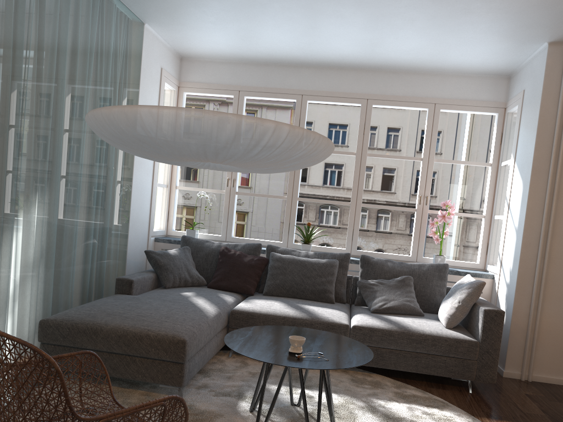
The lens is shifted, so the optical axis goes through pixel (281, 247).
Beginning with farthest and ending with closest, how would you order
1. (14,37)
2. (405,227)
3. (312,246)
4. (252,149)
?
(405,227)
(312,246)
(14,37)
(252,149)

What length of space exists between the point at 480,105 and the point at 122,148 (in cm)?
375

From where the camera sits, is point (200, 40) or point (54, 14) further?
point (200, 40)

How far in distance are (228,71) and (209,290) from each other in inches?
97.5

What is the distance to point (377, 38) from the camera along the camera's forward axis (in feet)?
13.8

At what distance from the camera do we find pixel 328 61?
16.3 feet

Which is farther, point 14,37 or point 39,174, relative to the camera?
point 39,174

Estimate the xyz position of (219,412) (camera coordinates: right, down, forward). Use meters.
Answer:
(-0.36, 0.96, 2.83)

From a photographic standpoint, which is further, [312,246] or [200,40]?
[312,246]

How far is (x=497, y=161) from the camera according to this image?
494 cm

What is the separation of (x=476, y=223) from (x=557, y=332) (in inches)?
2001

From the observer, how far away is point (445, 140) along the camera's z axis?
5513cm

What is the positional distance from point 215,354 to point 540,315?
2.69 m

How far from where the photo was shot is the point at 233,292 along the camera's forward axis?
176 inches

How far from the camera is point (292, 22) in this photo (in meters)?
4.06

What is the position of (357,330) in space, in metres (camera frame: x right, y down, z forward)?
(0.58, 0.64, 3.72)

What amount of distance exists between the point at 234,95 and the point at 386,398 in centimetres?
354

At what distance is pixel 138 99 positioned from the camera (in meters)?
4.45

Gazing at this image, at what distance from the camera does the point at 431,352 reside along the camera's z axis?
3654 mm

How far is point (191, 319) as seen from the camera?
3276mm

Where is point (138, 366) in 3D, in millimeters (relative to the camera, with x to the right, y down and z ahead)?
(-869, 720, 2949)

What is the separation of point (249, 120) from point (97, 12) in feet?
7.09

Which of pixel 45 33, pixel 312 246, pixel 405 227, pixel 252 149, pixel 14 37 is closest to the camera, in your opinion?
pixel 252 149
